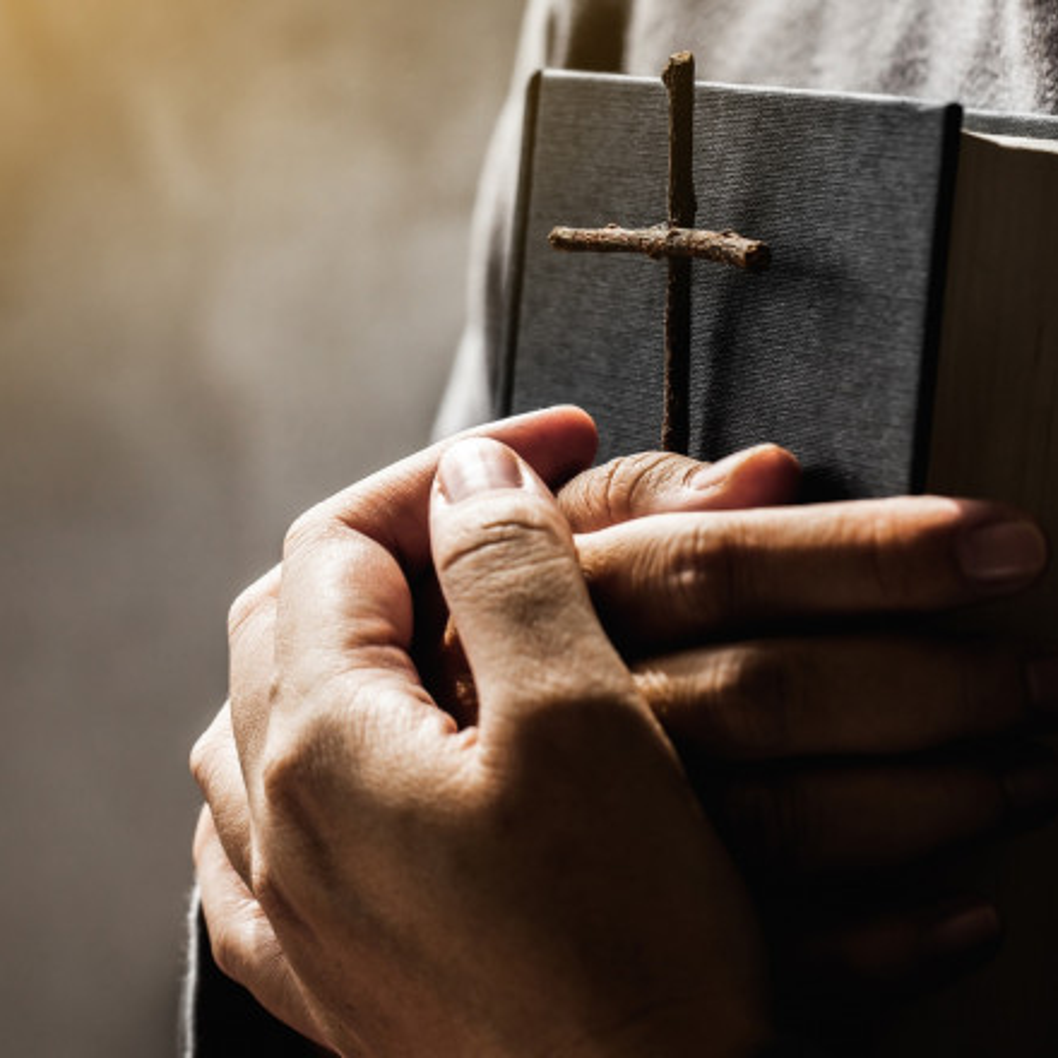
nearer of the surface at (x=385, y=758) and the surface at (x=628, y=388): surface at (x=385, y=758)
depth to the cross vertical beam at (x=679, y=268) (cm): 26.5
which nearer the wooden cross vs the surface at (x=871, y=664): surface at (x=871, y=664)
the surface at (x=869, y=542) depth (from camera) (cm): 21.9
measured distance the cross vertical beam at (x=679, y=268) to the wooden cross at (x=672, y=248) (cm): 0.4
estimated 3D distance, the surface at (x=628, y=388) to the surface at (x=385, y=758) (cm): 9.1
